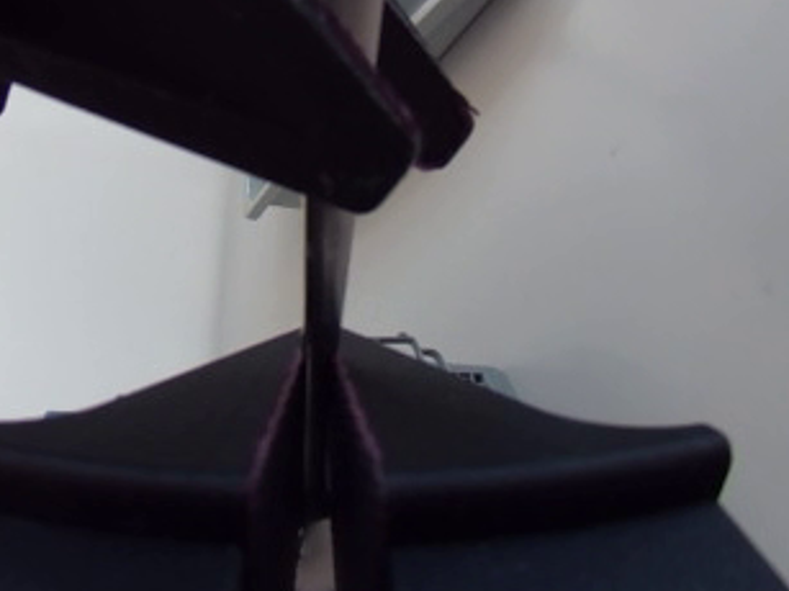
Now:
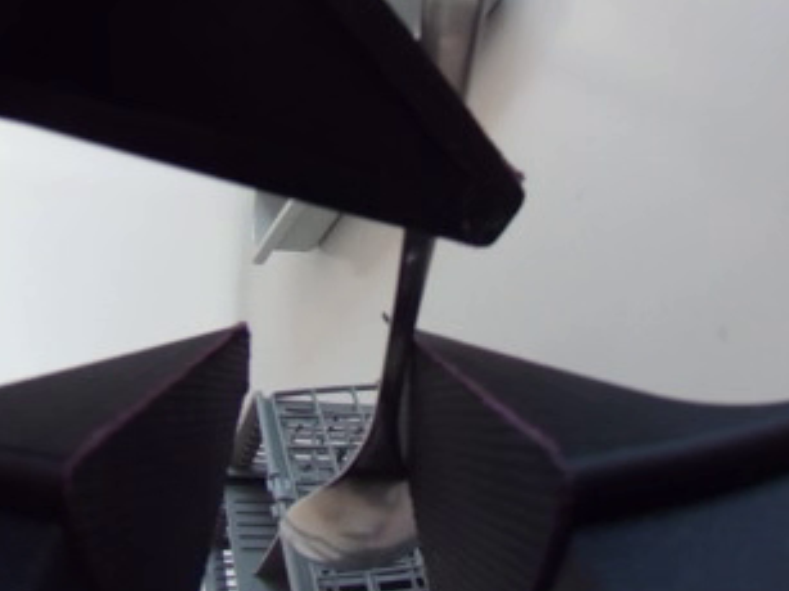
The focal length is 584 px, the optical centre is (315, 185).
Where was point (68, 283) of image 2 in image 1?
[47, 235]
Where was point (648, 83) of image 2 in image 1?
[682, 45]
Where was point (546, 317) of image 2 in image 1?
[566, 275]
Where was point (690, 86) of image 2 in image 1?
[725, 49]
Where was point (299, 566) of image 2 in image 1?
hidden
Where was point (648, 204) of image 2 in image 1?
[680, 163]
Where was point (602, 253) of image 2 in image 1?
[629, 210]
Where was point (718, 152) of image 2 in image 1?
[753, 115]
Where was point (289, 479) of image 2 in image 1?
hidden
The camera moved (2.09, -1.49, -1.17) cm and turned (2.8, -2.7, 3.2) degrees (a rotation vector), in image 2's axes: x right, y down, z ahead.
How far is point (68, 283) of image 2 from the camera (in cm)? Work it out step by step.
Match in image 1: (47, 235)
Lens distortion: too large to triangulate
Depth by eye ≈ 74.7 cm
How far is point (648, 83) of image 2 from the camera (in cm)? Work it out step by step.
Match in image 1: (682, 45)
Lens distortion: too large to triangulate
Depth by eye ≈ 21.0 cm
